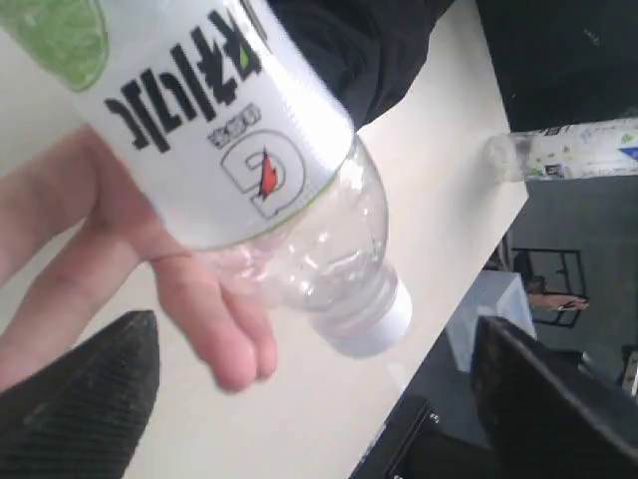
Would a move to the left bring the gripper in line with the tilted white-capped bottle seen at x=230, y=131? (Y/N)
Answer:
Y.
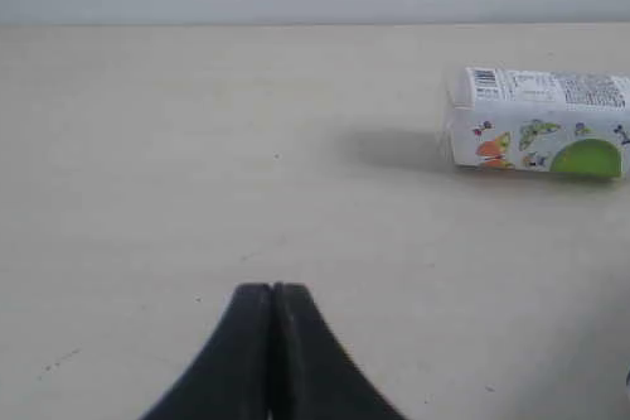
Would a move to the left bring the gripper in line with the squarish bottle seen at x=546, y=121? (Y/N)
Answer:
N.
